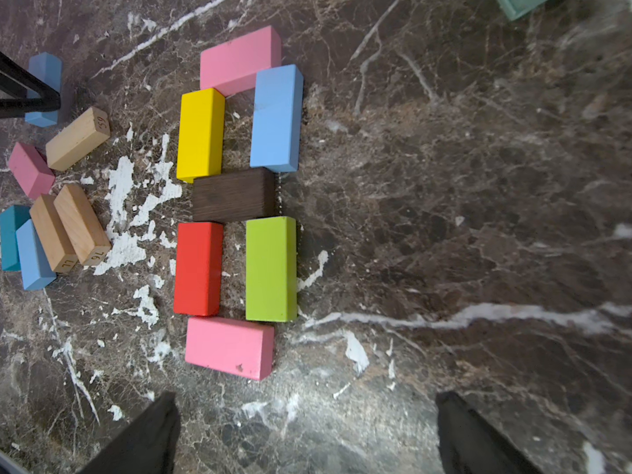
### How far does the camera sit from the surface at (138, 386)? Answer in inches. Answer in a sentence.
The picture puts the surface at (138, 386) at a depth of 9.2 inches.

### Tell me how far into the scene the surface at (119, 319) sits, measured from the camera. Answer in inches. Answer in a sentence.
The range from the camera to the surface at (119, 319) is 9.7 inches.

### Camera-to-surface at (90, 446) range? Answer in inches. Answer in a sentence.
Looking through the camera, the surface at (90, 446) is about 9.7 inches away.

